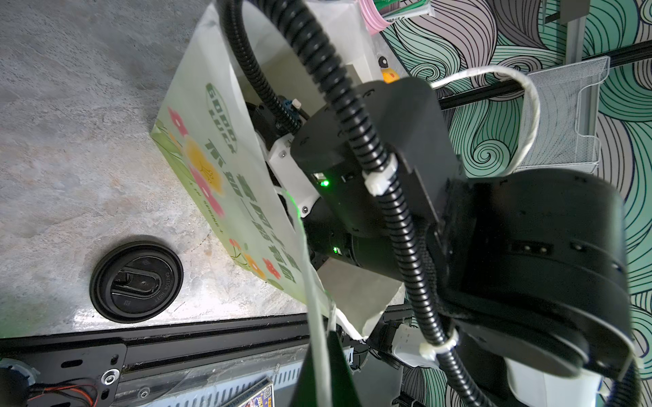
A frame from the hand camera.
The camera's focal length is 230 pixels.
est. distance the point at x=178, y=234 to the point at x=280, y=381 (mm) = 322
camera-to-point at x=178, y=234 distance (mm) = 316
the point at x=280, y=381 camera depth (mm) = 436
camera-to-point at x=183, y=260 distance (mm) = 321
the point at x=132, y=387 compared to the point at x=437, y=317, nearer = point at x=437, y=317
